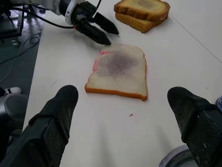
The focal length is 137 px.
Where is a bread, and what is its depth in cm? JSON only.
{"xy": [118, 69], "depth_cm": 26.5}
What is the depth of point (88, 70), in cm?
27.6
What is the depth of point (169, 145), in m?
0.189
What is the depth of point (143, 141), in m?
0.193
